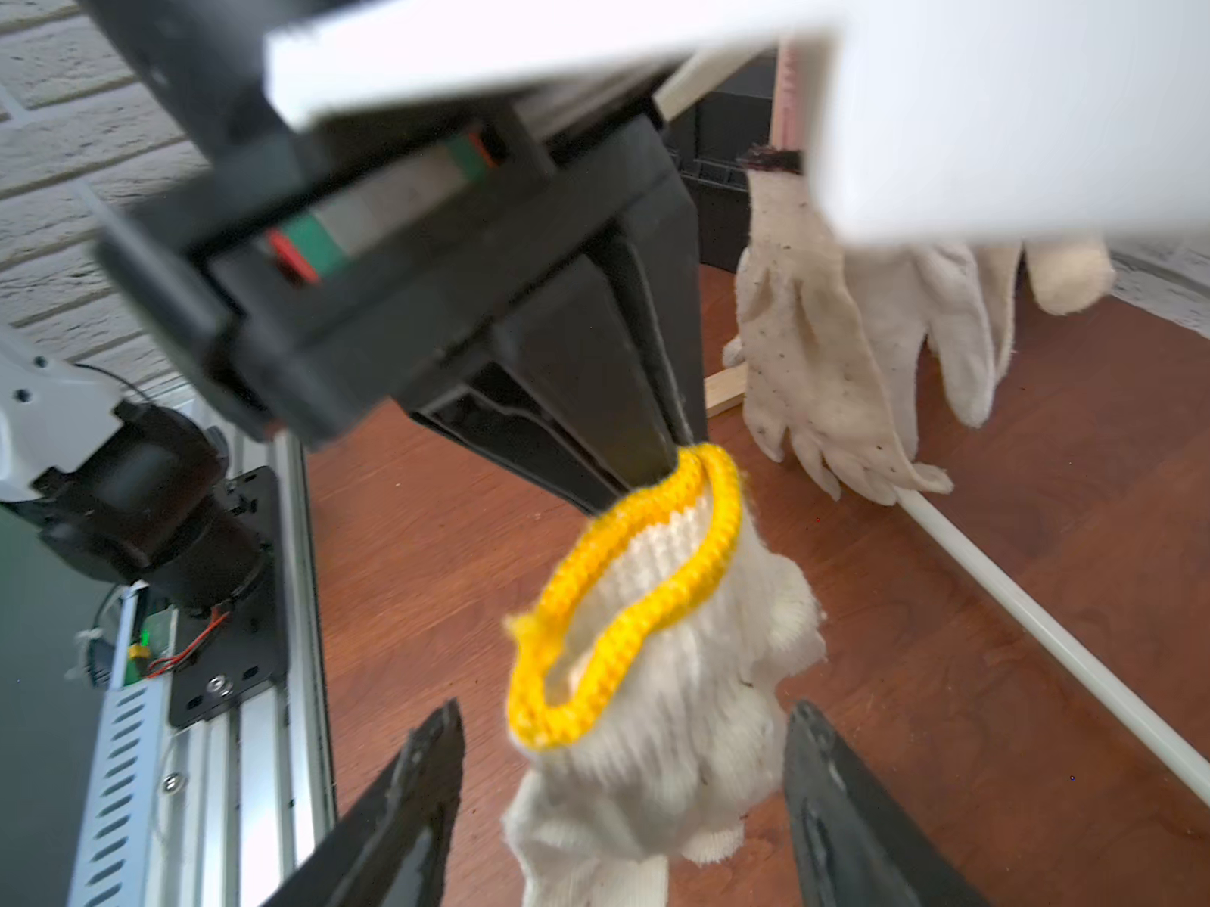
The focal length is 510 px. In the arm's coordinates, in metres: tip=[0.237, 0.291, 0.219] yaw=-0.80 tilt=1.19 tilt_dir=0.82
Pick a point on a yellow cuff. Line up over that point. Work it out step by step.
Yellow cuff: pixel (633, 627)
Spot straight below the gripper: (628, 735)
Gap right in the picture ≈ 0.003 m
Gap up in the picture ≈ 0.011 m
Picture right, in the arm's axes = (cos(yaw), sin(yaw)) = (cos(-0.80), sin(-0.80)) = (0.697, -0.717)
Picture up, in the arm's axes = (-sin(yaw), cos(yaw)) = (0.717, 0.697)
Move = gap right × picture right + gap up × picture up = 0.003 × (0.697, -0.717) + 0.011 × (0.717, 0.697) = (0.010, 0.006) m
Target = tip + move = (0.237, 0.291) + (0.010, 0.006) = (0.247, 0.297) m
Length of the move = √(0.010² + 0.006²) = 0.012 m
Lined up already (within 0.02 m)? 0.012 < 0.02, so yes
